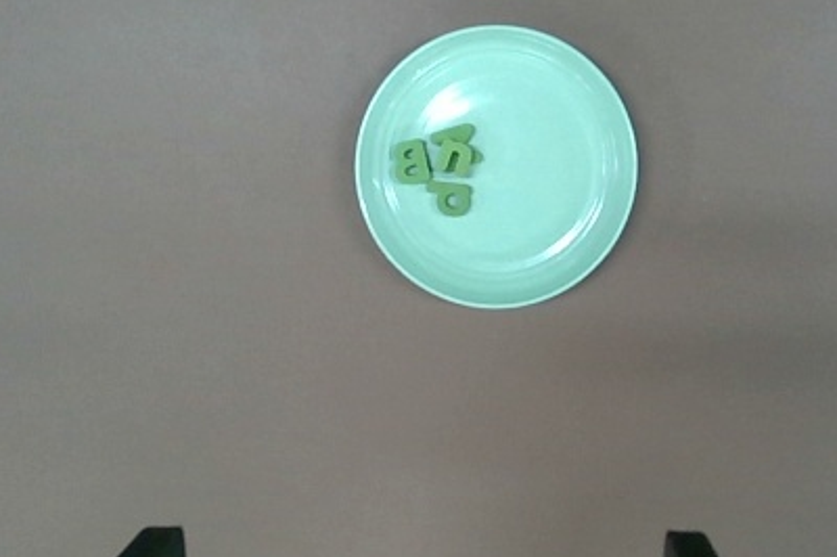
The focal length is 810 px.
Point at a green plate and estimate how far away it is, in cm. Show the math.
Pixel: (549, 179)
Edges: (356, 166), (637, 166)
Apparent size = 637 - 356 = 281 px
Physical size: about 19.9 cm
Distance = focal length * physical size / apparent size = 810 * 19.9 / 281 = 57.4 cm
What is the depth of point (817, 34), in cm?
56.9
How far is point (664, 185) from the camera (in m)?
0.594
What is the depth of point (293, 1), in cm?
58.4
